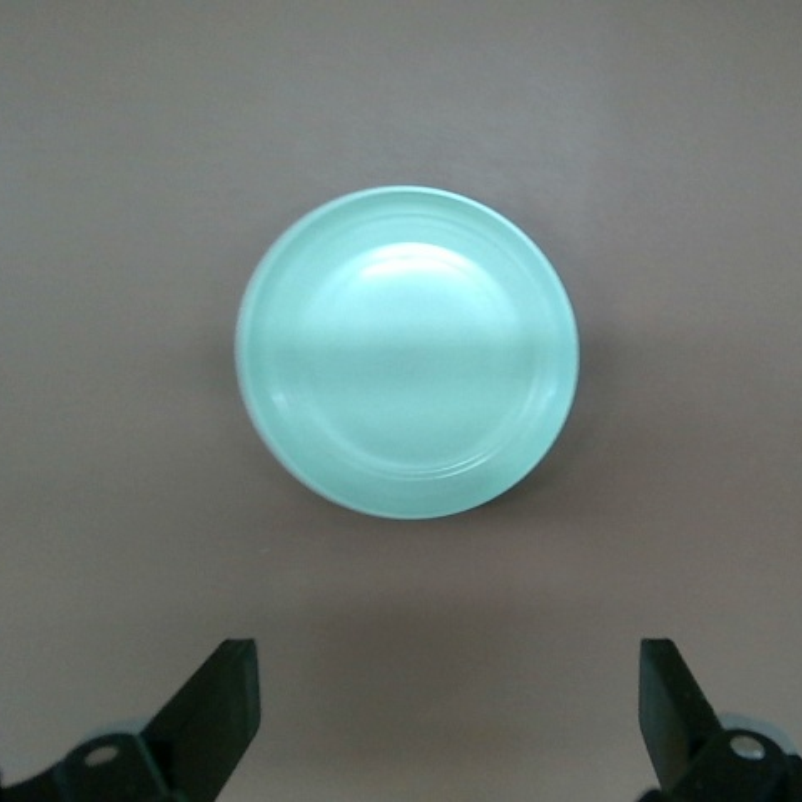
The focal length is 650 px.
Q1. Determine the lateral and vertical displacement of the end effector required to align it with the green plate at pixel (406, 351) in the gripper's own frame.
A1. The gripper should go 4.2 centimeters to the left and 7.6 centimeters up.

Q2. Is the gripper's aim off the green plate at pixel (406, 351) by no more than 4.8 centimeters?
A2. nope

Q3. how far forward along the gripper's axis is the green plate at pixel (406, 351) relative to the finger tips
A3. That'd be 24.4 centimeters.

